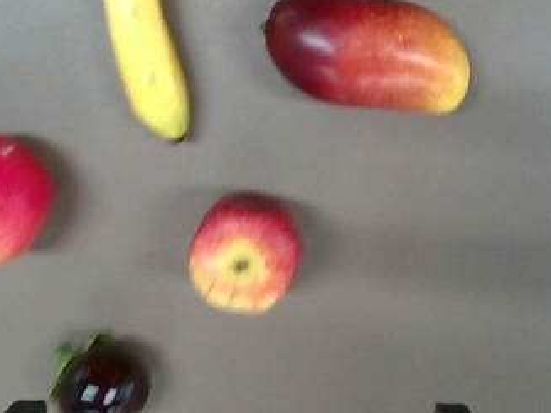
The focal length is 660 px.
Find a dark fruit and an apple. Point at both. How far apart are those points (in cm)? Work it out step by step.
Dark fruit: at (101, 386), depth ≈ 41.8 cm
Apple: at (248, 243), depth ≈ 37.7 cm
Gap in the image plane ≈ 13.6 cm
Depth gap = 41.8 − 37.7 = 4.1 cm
Total distance = √(gap in the image plane² + depth gap²) = √(13.6² + 4.1²) = 14.2 cm
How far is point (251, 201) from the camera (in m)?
0.412
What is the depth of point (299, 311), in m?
0.449
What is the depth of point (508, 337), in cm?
44.5
